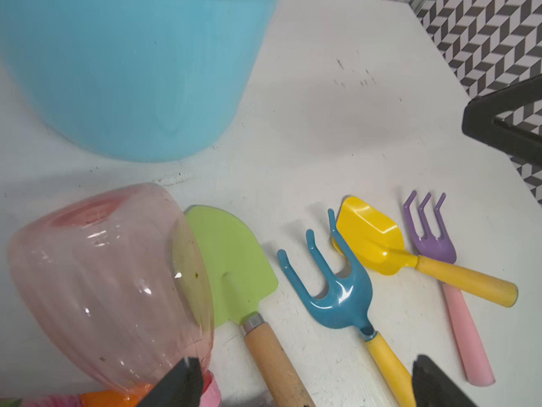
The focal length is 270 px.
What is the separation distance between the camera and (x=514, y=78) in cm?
52.2

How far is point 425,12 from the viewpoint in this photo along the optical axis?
638 millimetres

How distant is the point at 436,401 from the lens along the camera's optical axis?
0.071 m

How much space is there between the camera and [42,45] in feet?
0.473

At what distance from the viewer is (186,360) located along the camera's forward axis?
0.282ft

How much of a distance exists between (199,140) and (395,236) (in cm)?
23.6

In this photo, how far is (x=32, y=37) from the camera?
142 mm

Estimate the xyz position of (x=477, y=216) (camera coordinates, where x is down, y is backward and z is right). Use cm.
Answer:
(1.8, -39.9, 31.4)

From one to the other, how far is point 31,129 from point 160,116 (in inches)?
4.85

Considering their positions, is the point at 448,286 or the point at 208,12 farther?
the point at 448,286

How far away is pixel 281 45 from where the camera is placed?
0.395m

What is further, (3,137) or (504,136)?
(3,137)

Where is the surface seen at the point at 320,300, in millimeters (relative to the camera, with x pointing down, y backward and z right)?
(86, -256, 48)

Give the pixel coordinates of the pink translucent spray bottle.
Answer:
(109, 283)

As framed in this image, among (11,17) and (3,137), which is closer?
(11,17)

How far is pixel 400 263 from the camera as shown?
11.95 inches

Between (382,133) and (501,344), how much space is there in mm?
294

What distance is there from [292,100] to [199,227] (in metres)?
0.205
